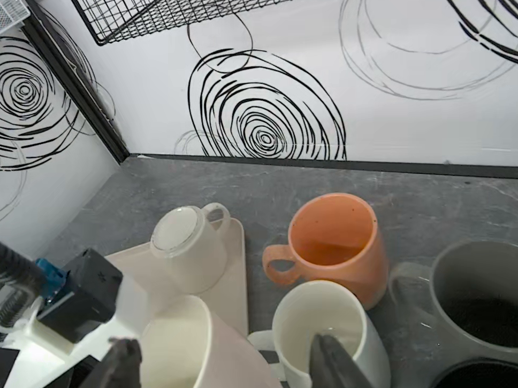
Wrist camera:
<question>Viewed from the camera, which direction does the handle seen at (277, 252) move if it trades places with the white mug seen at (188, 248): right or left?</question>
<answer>Left.</answer>
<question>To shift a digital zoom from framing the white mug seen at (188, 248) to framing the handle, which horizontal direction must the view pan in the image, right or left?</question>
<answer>Right.</answer>
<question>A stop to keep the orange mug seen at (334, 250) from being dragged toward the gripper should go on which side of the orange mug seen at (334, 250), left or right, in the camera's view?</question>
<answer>Left.</answer>
